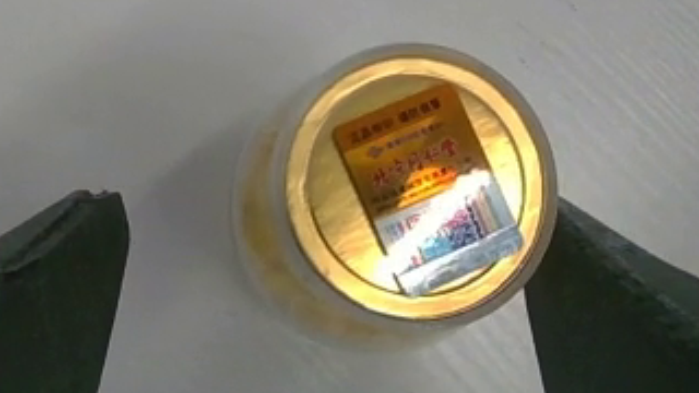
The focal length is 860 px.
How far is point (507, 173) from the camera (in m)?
0.11
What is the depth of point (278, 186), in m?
0.11
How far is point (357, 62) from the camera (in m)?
0.12
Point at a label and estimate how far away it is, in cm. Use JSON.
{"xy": [431, 195], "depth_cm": 11.1}
